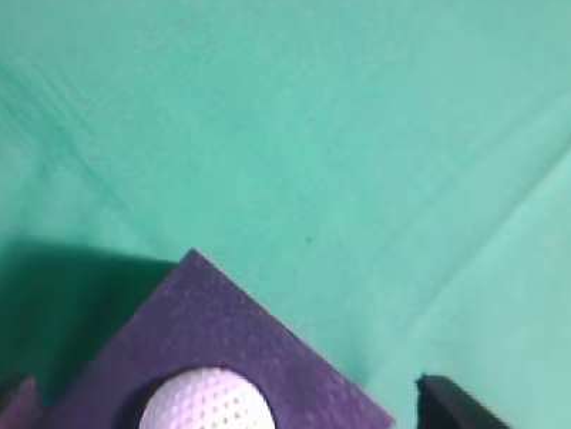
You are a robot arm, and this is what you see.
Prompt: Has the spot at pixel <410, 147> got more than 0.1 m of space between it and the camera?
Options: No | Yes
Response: Yes

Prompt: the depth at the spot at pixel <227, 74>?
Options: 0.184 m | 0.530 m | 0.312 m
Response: 0.312 m

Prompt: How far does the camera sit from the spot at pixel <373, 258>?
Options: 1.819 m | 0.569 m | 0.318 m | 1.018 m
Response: 0.318 m

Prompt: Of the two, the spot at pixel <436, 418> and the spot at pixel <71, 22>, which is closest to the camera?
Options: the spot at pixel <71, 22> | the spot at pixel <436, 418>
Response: the spot at pixel <436, 418>

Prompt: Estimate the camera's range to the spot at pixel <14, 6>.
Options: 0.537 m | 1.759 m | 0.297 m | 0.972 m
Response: 0.297 m

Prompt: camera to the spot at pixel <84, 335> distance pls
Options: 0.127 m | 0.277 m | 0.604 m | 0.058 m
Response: 0.277 m

